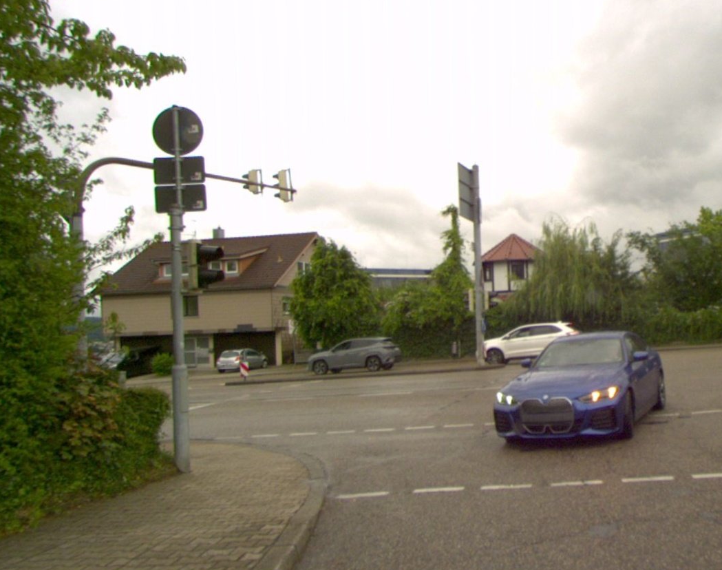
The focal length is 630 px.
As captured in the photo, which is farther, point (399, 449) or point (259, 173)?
point (259, 173)

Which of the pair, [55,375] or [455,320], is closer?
[55,375]

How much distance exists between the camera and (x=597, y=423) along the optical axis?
768 cm

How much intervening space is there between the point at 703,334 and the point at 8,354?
30667 mm

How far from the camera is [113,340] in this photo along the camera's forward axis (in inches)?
296

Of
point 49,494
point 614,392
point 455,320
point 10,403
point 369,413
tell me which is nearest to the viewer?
point 10,403

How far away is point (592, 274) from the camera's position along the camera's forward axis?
107ft

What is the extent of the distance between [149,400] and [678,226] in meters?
34.2

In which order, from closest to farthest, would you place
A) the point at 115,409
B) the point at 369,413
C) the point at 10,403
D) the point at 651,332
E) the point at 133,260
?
1. the point at 10,403
2. the point at 115,409
3. the point at 133,260
4. the point at 369,413
5. the point at 651,332

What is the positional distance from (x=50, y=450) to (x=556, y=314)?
1149 inches

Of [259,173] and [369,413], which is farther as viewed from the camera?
[259,173]

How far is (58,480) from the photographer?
21.6ft

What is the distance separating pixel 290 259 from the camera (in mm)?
49207

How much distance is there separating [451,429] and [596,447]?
3297mm

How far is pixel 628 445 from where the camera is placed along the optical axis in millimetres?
7953

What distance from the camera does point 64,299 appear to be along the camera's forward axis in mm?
6615

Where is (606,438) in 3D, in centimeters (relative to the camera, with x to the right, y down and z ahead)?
(327, 204, 776)

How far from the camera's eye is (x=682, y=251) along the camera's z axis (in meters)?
33.6

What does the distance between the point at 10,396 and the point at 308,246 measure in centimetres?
4494

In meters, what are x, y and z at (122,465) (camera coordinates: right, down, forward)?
(-2.27, 1.86, 7.28)

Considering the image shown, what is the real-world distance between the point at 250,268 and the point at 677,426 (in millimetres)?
42255

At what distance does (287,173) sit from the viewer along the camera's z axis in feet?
61.5

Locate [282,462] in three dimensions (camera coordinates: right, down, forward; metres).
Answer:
(-1.00, 2.60, 9.72)
